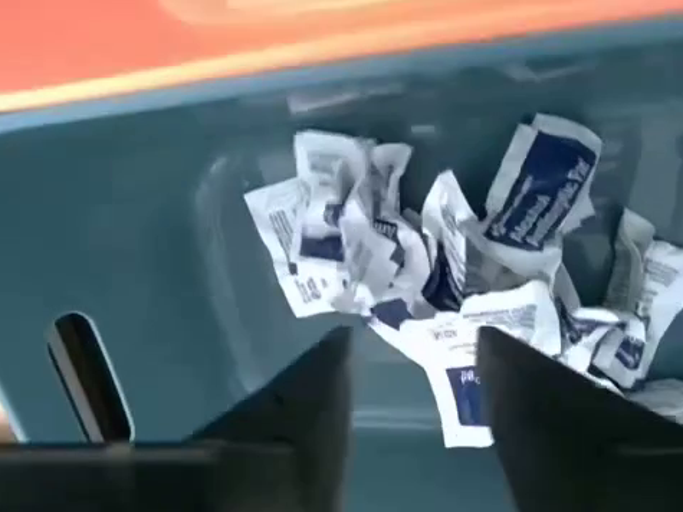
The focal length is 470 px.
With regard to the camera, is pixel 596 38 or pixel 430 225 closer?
pixel 596 38

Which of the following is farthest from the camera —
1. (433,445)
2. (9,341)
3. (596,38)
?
(433,445)

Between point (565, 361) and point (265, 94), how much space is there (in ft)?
0.346

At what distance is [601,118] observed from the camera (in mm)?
127

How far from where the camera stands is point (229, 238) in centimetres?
17.0

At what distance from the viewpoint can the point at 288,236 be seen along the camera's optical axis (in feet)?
0.533

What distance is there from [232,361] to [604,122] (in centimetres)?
15.4

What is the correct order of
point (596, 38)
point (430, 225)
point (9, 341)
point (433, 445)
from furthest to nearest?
point (433, 445)
point (430, 225)
point (9, 341)
point (596, 38)

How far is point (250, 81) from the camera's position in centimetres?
6.9

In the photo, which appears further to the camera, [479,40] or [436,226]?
[436,226]

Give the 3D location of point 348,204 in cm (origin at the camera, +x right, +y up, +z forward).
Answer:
(0.2, 1.6, 14.4)

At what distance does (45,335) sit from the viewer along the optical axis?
4.77 inches

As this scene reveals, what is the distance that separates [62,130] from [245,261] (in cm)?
8.9

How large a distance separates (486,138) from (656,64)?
0.152 ft

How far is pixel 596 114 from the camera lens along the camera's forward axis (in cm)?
12.7

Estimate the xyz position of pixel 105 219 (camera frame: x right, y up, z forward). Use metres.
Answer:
(-0.067, 0.010, 0.136)

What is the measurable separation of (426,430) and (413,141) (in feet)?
0.362

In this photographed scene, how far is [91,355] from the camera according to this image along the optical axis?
143 mm

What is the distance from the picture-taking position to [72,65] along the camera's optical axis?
0.090 m

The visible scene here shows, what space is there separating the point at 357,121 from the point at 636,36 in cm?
9.2

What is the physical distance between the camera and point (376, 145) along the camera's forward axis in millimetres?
143

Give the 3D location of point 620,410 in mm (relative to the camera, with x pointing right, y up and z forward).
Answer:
(39, -22, 63)
